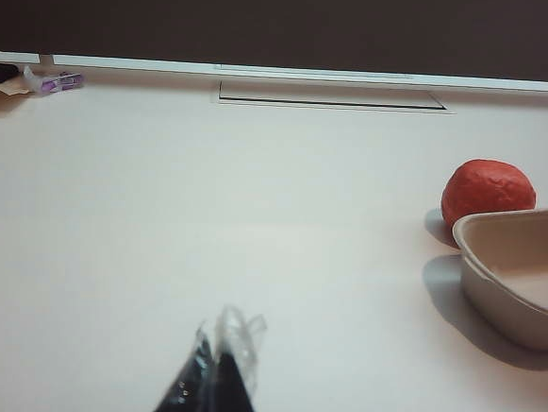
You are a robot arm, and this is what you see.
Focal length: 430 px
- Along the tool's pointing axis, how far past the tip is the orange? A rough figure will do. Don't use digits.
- twenty-five centimetres
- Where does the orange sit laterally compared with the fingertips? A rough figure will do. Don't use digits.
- twenty centimetres to the right
